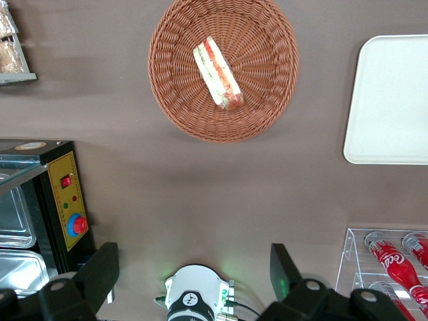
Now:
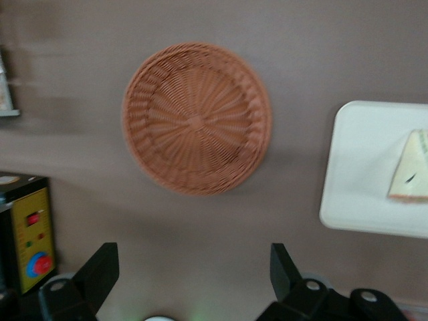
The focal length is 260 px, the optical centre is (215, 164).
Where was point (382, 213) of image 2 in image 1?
[402, 146]
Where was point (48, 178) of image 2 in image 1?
[73, 142]
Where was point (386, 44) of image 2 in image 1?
out of view
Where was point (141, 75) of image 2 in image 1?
[165, 23]
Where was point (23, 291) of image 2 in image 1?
[67, 249]
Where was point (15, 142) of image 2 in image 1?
[35, 107]
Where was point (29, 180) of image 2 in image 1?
[57, 143]
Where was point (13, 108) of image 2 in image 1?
[30, 71]
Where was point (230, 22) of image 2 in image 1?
out of view
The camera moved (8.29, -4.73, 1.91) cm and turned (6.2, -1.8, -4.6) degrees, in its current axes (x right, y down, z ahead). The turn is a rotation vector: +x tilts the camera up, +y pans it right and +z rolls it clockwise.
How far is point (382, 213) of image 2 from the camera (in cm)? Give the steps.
In image 1: (402, 146)
Lens distortion: small
Corrected for the turn = (402, 146) rotated by (-6.2, 1.8, 4.6) degrees = (415, 190)
Shift in x = 415 - 382 = 33 px
Pixels from centre = 415 - 215 = 200 px
Depth = (focal length * move right - pixels from centre * move ahead) / shift = (260 * 8.29 - 200 * 1.91) / 33 = (2155.4 - 382) / 33 = 1773.4 / 33 = 53.7 cm
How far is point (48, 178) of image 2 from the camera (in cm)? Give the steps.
In image 1: (73, 142)
Lens distortion: small
Corrected for the turn = (73, 142) rotated by (-6.2, 1.8, 4.6) degrees = (85, 160)
Shift in x = 85 - 48 = 37 px
Pixels from centre = 85 - 215 = -130 px
Depth = (focal length * move right - pixels from centre * move ahead) / shift = (260 * 8.29 - (-130) * 1.91) / 37 = (2155.4 - (-248.3)) / 37 = 2403.7 / 37 = 65.0 cm
